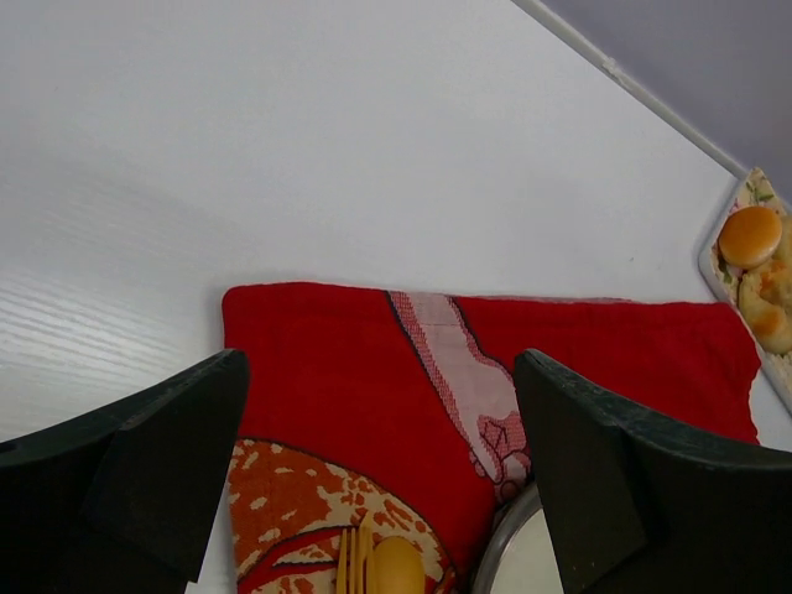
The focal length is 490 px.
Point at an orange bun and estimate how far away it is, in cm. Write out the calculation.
Position in the image: (751, 236)
Opposite edges: (730, 265), (768, 208)
Apparent span = sqrt((768 - 730)^2 + (265 - 208)^2) = 69 px
Actual span ≈ 7.6 cm
Depth = focal length * actual span / apparent span = 490 * 7.6 / 69 = 54.0 cm
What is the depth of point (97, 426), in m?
0.086
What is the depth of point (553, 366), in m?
0.121
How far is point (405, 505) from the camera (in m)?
0.305
